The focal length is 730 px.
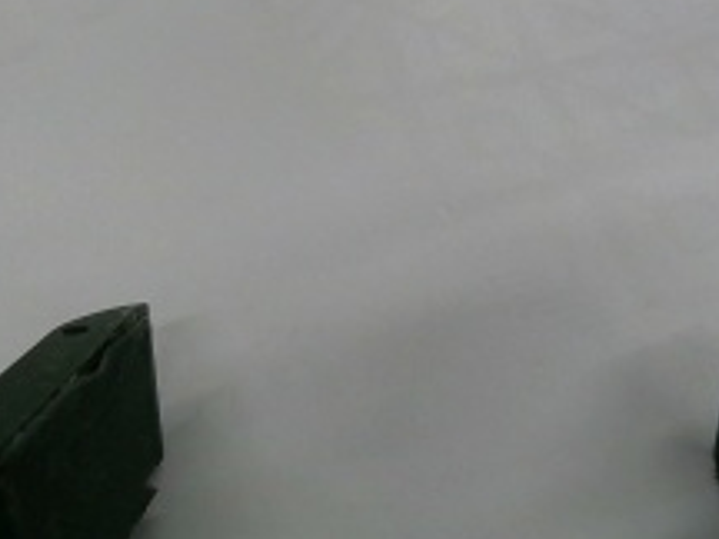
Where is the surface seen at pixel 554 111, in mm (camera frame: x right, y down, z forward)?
(38, -31, 141)

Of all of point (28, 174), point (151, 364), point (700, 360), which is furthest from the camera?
point (28, 174)

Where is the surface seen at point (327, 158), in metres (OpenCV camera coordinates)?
(-0.006, -0.021, 0.136)

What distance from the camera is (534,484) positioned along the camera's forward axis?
0.10m

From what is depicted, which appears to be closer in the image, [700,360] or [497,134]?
[700,360]

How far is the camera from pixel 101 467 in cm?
7.6

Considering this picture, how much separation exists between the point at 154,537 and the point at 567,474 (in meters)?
0.06

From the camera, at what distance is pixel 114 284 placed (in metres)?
0.12

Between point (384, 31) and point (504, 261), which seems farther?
point (384, 31)

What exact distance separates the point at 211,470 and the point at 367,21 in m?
0.10

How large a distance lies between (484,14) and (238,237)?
73 millimetres

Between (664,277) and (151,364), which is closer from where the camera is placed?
(151,364)

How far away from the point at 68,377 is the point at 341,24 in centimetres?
10.6

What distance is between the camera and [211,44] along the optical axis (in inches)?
6.00

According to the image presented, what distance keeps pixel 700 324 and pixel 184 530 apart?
3.44 inches

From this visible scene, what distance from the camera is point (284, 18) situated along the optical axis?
15.6 centimetres

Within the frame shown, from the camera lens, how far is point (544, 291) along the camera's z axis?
0.12 m

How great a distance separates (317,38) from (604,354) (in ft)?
0.28

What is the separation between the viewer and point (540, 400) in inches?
4.37

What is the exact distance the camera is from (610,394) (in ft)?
0.36

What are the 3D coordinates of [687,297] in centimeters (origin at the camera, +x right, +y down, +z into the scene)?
(5.5, 0.5, 12.0)

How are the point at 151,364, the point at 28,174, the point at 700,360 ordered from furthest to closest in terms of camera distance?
the point at 28,174, the point at 700,360, the point at 151,364

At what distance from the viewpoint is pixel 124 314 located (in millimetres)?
88
